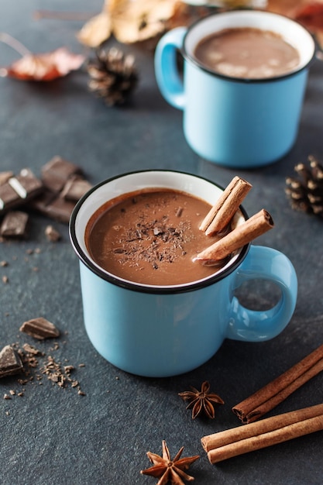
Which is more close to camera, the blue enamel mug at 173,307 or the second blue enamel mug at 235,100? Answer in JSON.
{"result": "blue enamel mug"}
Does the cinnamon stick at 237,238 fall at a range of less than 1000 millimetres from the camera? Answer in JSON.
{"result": true}
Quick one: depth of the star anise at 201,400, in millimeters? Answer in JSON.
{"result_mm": 529}
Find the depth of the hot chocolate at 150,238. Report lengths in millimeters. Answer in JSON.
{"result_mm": 540}
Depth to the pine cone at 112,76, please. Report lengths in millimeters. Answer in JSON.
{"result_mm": 721}
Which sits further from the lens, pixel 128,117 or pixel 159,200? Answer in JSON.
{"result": "pixel 128,117"}
